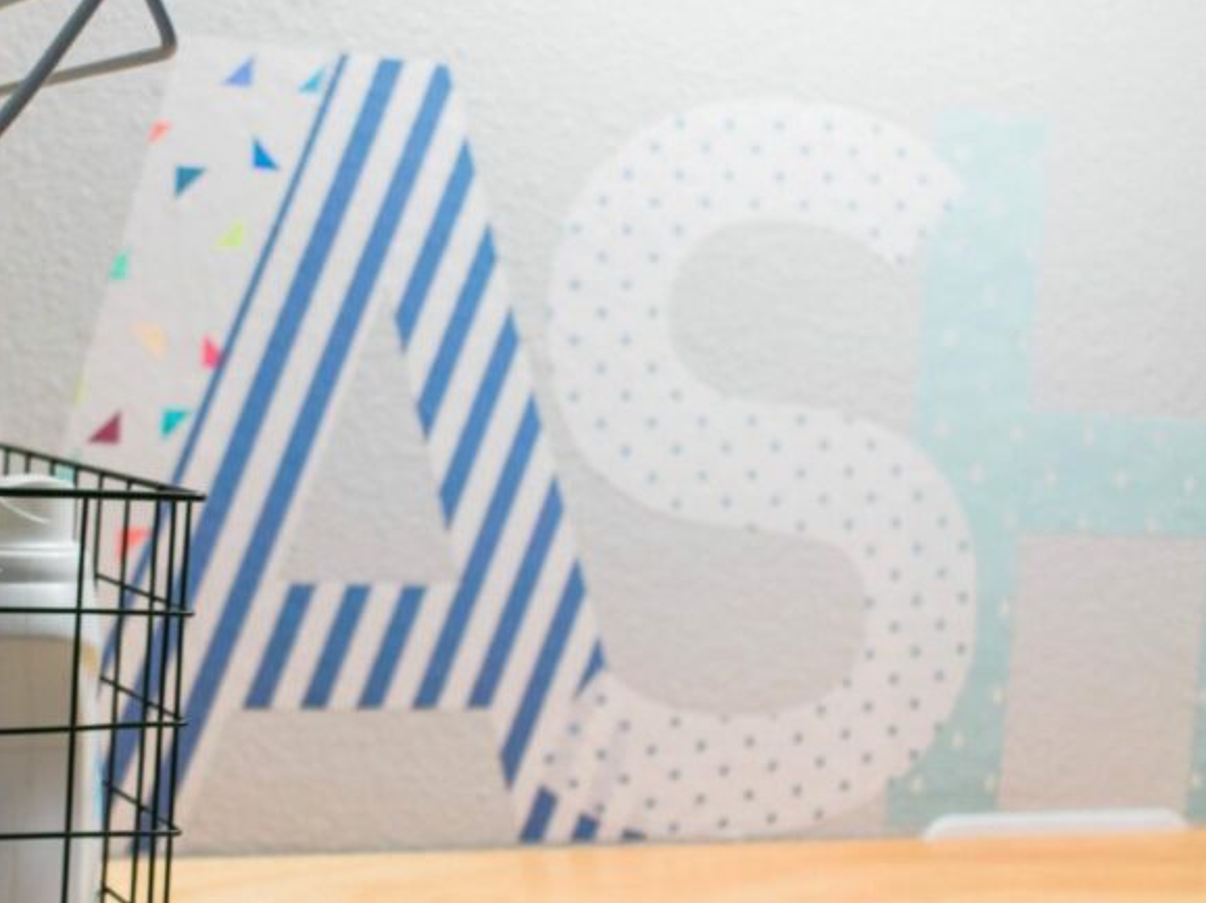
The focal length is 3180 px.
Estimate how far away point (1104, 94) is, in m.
1.92
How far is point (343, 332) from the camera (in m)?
1.77
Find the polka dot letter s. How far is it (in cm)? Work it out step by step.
Position in the image: (754, 474)
Edges: (735, 109), (779, 826)
Span in the image = sqrt((779 - 735)^2 + (826 - 109)^2) = 718 px
True span: about 42.1 cm
Depth = focal length * true span / span in the image = 3180 * 42.1 / 718 = 186.5 cm
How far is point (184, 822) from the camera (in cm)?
175.0
